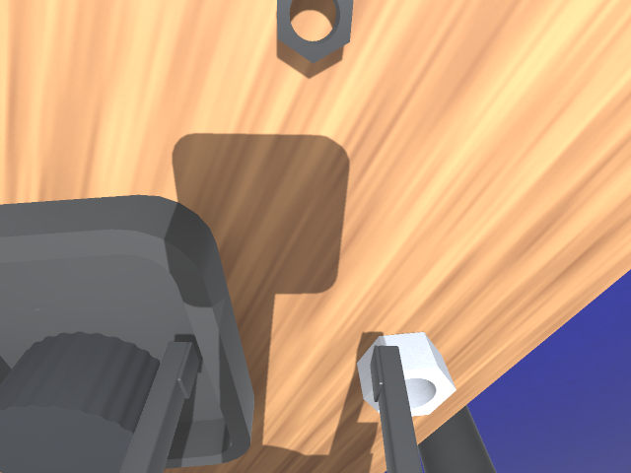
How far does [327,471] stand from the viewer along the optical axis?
0.209 m

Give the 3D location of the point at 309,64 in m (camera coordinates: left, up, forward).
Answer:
(0.002, 0.043, 0.089)

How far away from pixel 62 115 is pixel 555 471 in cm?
263.2

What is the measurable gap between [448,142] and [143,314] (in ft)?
0.384

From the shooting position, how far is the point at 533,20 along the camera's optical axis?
0.086 m

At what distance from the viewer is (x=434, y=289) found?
0.133m

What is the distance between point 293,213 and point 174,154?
3.8 centimetres

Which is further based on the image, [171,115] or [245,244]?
[245,244]

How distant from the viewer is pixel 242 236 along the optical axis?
0.378ft

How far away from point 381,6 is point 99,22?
0.065 metres

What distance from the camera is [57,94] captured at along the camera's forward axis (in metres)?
0.089

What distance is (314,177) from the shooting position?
105 mm

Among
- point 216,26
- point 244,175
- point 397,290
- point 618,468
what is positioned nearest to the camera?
point 216,26

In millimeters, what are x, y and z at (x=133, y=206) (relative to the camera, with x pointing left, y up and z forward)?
(51, 8, 99)

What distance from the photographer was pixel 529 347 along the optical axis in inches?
6.12

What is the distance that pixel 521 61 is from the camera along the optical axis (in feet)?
0.299

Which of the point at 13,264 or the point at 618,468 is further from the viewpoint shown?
the point at 618,468
